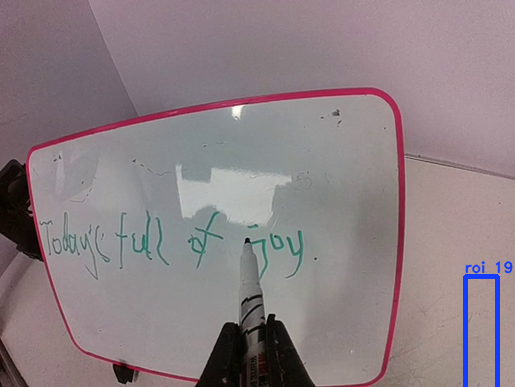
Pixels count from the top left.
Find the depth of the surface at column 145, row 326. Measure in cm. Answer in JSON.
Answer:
{"result_cm": 28.8}
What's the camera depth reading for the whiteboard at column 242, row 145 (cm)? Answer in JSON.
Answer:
{"result_cm": 23.4}
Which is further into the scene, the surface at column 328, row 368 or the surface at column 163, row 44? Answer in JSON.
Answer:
{"result": "surface at column 163, row 44"}
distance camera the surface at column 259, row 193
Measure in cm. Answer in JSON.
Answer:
{"result_cm": 23.9}
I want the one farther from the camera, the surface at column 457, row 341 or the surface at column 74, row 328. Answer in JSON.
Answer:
{"result": "surface at column 74, row 328"}
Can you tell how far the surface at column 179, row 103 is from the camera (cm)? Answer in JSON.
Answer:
{"result_cm": 75.7}
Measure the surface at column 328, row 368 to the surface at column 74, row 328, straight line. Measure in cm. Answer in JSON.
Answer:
{"result_cm": 34.8}
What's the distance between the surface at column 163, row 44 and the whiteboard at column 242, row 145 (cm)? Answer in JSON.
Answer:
{"result_cm": 55.9}
